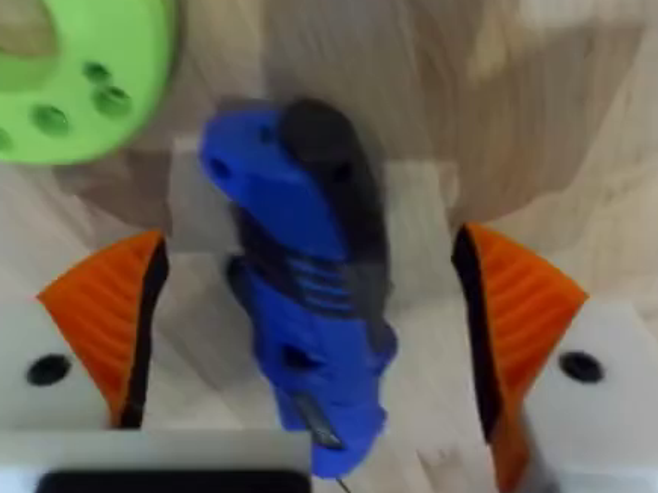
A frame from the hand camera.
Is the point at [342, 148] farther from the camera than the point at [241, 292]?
no

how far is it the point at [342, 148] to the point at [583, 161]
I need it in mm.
It's about 83 millimeters.

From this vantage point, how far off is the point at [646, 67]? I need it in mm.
It's roughly 166 millimeters from the lens.

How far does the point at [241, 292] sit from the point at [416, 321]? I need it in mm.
About 89 millimeters.

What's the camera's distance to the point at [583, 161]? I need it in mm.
Its depth is about 192 millimeters.

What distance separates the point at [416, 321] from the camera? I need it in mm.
255 millimeters.

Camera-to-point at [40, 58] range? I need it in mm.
145 millimeters.

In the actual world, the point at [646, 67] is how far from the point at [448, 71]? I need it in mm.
They're about 58 millimeters apart.

